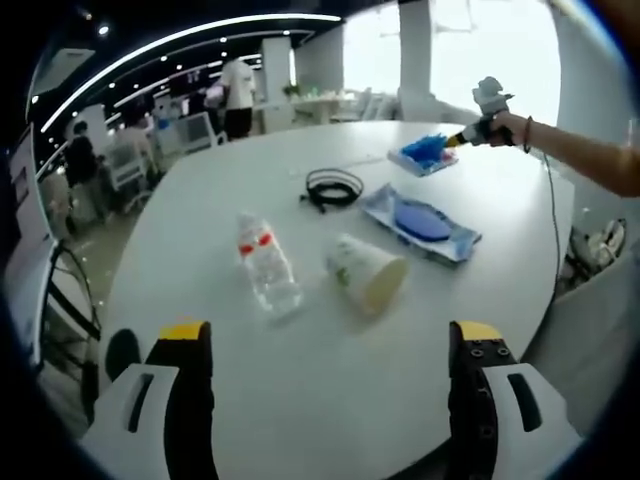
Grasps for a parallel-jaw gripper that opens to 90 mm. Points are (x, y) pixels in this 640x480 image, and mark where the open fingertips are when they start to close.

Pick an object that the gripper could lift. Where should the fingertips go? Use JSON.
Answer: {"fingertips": [[234, 261], [282, 242]]}

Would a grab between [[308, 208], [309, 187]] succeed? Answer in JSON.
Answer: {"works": false, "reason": "off_balance"}

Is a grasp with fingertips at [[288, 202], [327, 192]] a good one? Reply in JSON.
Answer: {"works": true}

